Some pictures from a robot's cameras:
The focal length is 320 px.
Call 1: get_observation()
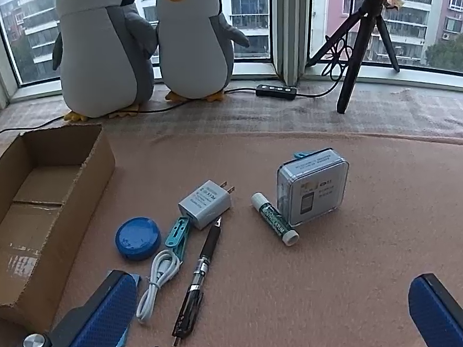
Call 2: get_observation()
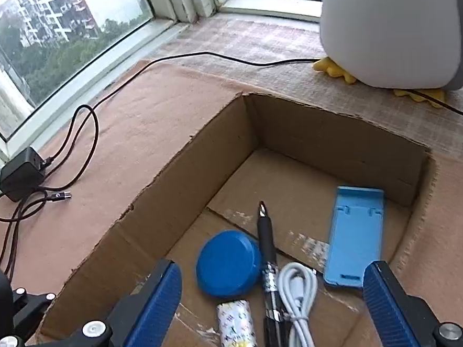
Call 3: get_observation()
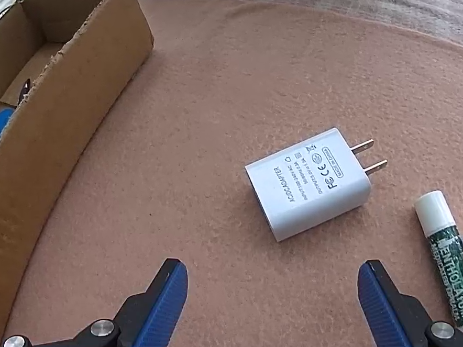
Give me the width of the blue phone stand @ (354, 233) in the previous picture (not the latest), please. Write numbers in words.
four centimetres
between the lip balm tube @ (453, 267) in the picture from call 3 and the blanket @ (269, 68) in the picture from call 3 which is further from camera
the blanket
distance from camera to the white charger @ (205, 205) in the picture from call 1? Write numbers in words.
thirty-four centimetres
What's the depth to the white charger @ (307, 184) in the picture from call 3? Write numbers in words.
fourteen centimetres
